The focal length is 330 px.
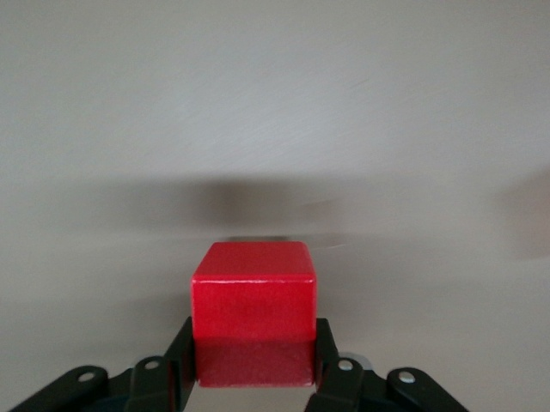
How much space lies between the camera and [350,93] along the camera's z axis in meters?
0.193

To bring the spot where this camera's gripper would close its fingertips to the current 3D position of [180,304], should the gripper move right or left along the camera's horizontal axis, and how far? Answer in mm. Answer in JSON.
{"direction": "left", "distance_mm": 50}

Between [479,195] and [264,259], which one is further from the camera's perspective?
[479,195]

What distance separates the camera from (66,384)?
0.337ft

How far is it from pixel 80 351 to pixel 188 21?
0.207 meters

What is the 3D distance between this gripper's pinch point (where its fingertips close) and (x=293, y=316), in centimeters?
3.7

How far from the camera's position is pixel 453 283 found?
0.709 ft

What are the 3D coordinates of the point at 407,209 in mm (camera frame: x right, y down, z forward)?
(81, 0, 206)

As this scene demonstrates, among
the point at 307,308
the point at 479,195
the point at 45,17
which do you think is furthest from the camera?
the point at 479,195

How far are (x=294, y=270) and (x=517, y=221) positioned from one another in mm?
166

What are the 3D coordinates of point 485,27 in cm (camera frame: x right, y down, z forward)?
(12.1, -10.7, 19.3)

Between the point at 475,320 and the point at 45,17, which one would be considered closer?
the point at 45,17

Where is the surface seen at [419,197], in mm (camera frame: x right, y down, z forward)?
(88, -7, 206)

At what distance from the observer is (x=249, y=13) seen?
0.183m

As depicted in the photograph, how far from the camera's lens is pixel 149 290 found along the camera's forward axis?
20.2 cm

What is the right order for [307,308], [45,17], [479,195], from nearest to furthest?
[307,308]
[45,17]
[479,195]

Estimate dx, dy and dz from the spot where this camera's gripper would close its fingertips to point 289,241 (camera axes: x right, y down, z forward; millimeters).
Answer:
(17, -43, 38)

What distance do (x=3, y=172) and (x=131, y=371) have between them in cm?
14.6

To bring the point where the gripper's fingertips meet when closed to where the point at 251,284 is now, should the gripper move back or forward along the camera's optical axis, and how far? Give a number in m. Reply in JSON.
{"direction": "back", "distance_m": 0.030}

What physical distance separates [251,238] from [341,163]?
0.070 meters

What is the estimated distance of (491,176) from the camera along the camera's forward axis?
0.679 feet

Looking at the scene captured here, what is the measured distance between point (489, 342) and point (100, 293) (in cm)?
25.6

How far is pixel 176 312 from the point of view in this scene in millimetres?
206

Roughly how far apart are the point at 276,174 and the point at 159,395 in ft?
0.431

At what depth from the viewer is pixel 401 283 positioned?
8.40 inches

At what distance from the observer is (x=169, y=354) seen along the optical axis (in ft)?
0.407

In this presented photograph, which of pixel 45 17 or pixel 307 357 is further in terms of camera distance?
pixel 45 17
